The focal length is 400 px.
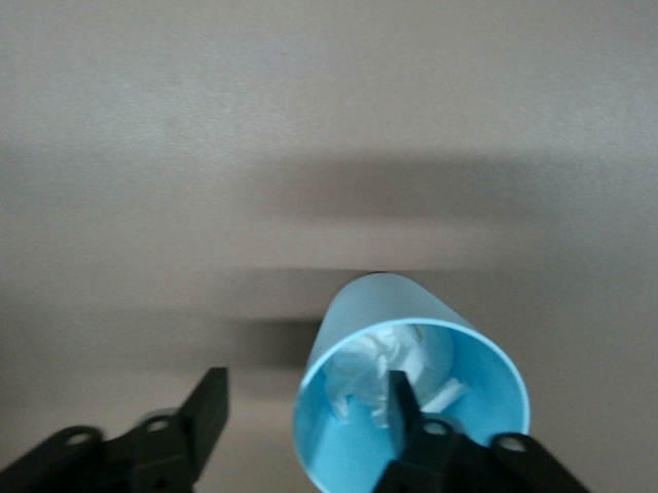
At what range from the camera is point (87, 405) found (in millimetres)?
223

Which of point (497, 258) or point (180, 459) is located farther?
point (497, 258)

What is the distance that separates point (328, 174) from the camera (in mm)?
192

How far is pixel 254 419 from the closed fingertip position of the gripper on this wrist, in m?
0.077

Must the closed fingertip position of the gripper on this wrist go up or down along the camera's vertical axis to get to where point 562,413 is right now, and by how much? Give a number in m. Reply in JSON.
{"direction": "down", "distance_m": 0.031}

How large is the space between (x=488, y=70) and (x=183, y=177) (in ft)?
0.497

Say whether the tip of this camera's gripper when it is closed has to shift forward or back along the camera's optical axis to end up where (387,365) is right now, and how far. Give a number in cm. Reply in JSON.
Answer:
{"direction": "forward", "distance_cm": 2.3}

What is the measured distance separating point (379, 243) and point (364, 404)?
0.253ft

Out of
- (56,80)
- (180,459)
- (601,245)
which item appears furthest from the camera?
(601,245)

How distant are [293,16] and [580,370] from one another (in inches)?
9.22

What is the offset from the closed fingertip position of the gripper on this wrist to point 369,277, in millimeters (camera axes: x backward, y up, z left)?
(-32, 49, -29)

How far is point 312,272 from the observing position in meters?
0.204

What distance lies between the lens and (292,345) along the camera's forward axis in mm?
214

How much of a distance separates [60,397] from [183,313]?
0.295 ft

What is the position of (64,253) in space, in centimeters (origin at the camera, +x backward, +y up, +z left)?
(-20.1, -0.1, 13.6)

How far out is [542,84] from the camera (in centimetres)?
18.3

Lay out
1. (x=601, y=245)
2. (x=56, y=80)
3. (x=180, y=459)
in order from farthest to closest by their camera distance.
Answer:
(x=601, y=245), (x=56, y=80), (x=180, y=459)

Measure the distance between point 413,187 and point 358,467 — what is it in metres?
0.126

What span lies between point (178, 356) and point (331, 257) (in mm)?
100

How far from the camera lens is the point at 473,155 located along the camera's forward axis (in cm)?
19.1

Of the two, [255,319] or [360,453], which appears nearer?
[360,453]

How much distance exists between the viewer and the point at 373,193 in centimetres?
19.5

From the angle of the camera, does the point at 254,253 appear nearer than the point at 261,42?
No

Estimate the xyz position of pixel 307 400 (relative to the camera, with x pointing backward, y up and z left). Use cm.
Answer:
(-14.9, -5.6, 0.9)

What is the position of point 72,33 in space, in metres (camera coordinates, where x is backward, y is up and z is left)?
(-0.176, 0.097, 0.116)

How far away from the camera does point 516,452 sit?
0.100 metres

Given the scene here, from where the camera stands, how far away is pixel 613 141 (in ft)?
0.621
